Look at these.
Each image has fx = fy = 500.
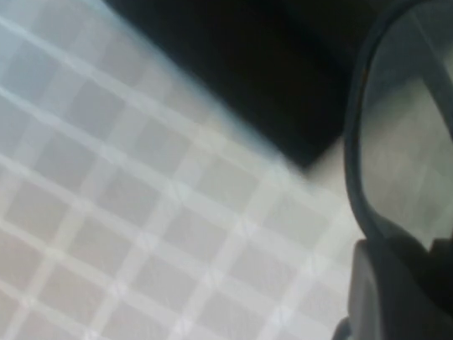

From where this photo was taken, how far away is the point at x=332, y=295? 301mm.
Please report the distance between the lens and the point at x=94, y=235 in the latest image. 317mm.
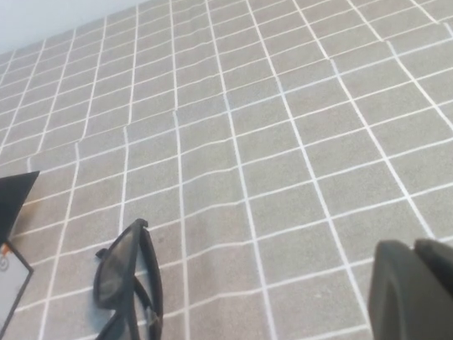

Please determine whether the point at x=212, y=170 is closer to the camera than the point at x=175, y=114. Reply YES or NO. YES.
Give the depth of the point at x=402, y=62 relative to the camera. 439mm.
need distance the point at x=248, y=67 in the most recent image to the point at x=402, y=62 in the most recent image 148mm.
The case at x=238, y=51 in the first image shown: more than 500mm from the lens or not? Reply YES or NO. NO.
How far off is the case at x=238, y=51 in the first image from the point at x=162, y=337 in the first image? 182mm.
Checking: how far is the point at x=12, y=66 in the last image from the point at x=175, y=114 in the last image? 366mm.
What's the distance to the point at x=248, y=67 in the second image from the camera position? 514mm.
